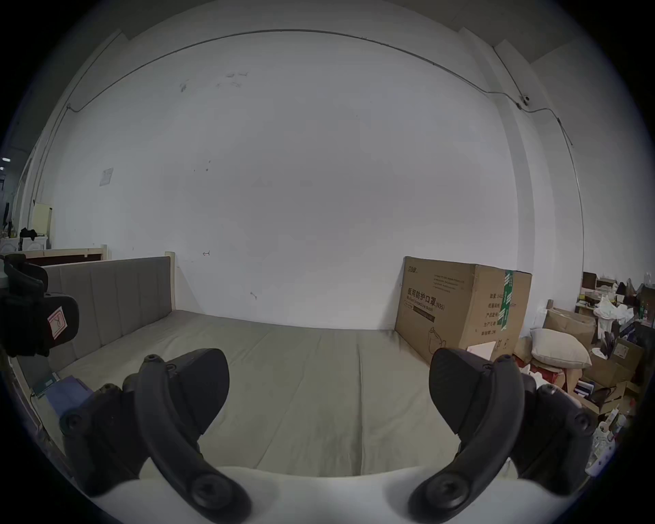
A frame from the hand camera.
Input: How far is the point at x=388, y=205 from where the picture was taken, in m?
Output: Estimated at 1.141 metres.
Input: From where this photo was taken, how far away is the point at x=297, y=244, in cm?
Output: Maybe 111.1 centimetres.
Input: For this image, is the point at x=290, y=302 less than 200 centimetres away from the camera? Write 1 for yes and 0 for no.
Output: 1
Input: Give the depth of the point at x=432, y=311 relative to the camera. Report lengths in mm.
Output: Its depth is about 846 millimetres.
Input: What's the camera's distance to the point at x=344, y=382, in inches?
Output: Maybe 24.4 inches.
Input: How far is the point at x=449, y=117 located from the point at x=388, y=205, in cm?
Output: The distance is about 104.9 centimetres.
